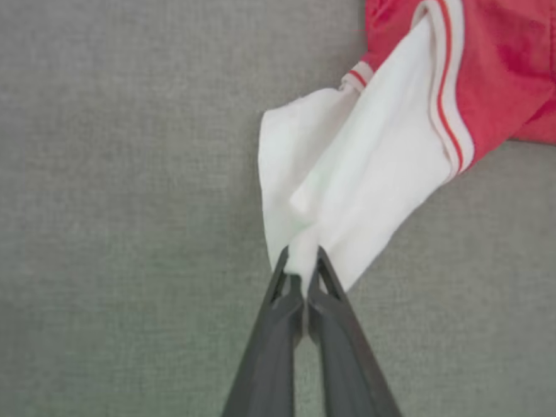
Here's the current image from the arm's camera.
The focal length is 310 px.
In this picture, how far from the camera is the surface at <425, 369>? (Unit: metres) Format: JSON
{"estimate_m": 0.148}
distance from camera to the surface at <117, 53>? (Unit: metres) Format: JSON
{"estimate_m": 0.176}
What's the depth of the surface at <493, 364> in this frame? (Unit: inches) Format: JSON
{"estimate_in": 6.0}
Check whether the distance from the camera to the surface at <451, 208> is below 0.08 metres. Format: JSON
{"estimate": false}
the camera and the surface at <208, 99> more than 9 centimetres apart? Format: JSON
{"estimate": true}
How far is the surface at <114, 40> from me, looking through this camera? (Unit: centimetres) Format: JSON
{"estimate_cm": 17.8}
